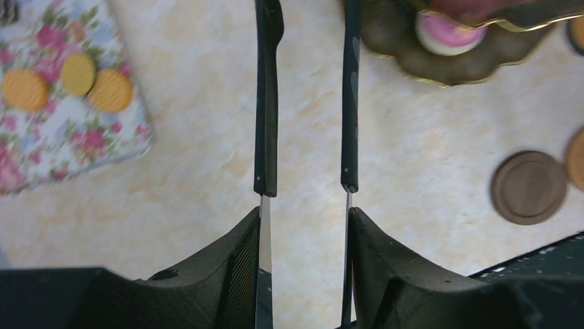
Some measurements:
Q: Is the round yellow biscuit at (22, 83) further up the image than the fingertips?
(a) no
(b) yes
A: (b)
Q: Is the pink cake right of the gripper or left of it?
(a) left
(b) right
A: (b)
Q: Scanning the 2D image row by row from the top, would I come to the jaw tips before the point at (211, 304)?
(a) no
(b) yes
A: (b)
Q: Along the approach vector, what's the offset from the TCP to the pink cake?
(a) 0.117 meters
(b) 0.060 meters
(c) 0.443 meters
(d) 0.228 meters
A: (d)
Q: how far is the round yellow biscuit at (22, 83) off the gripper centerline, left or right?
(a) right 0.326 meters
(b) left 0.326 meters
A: (b)
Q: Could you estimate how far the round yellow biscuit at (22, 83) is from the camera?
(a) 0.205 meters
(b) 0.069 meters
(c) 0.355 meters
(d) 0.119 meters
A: (c)
